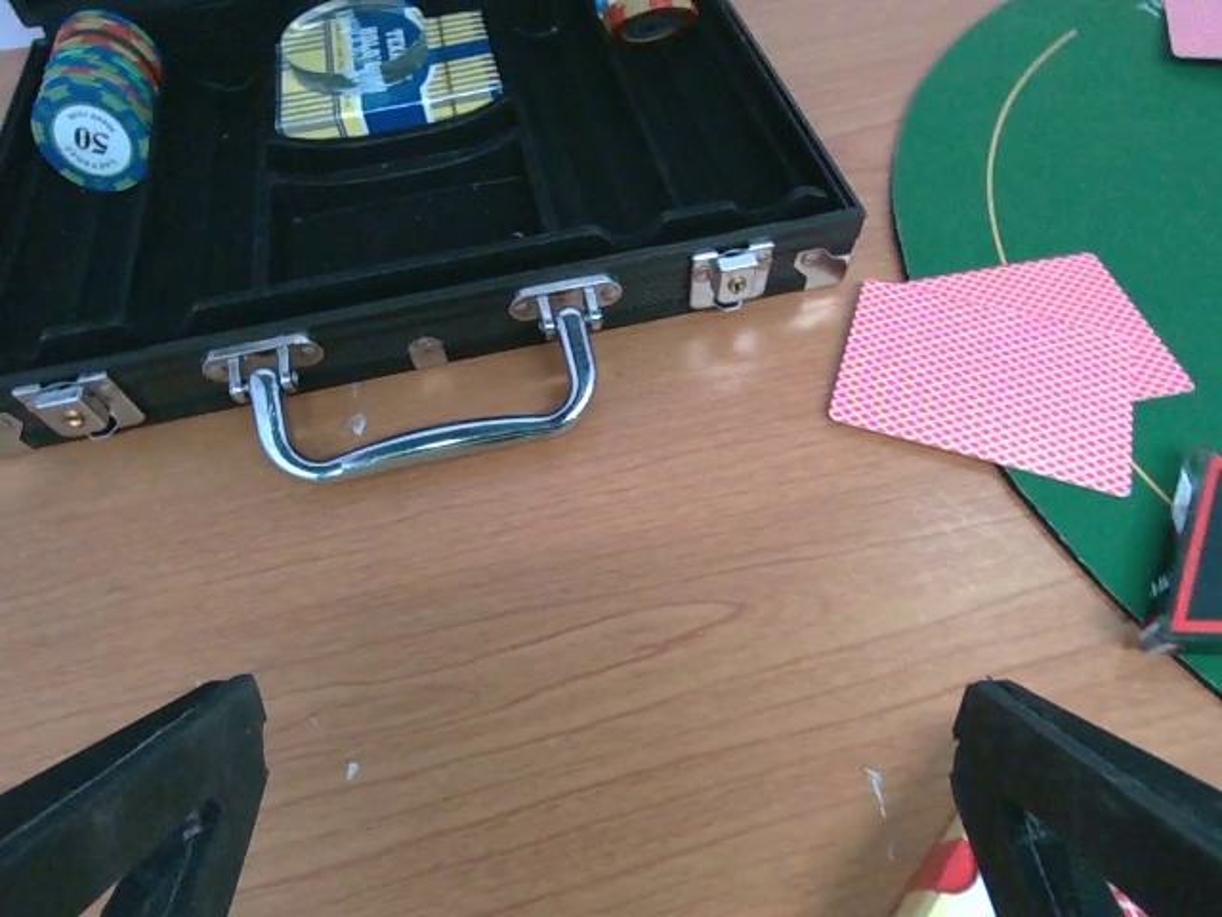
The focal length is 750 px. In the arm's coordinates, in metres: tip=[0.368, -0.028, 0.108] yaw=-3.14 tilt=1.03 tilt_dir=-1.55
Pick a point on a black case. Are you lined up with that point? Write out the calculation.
Black case: at (625, 161)
Spot straight below the gripper: (621, 835)
Error right in the image ≈ 0.003 m
Error up in the image ≈ 0.223 m
Image right, in the arm's axes = (cos(yaw), sin(yaw)) = (cos(-3.14), sin(-3.14)) = (-1.000, -0.002)
Image up, in the arm's axes = (-sin(yaw), cos(yaw)) = (0.002, -1.000)
Move = error right × image right + error up × image up = 0.003 × (-1.000, -0.002) + 0.223 × (0.002, -1.000) = (-0.003, -0.223) m
New position = tip + move = (0.368, -0.028) + (-0.003, -0.223) = (0.365, -0.251) m
Length of the move = √((-0.003)² + (-0.223)²) = 0.223 m
Lined up (within 0.02 m)? 0.223 ≥ 0.02, so no
